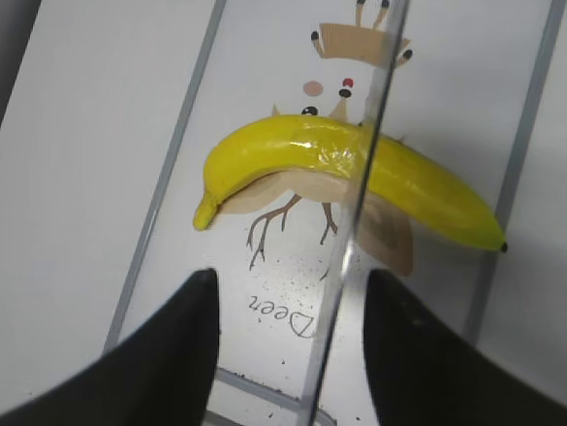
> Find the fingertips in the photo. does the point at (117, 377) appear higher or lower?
lower
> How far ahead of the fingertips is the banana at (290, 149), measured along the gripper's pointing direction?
16.2cm
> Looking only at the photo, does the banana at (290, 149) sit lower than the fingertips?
no
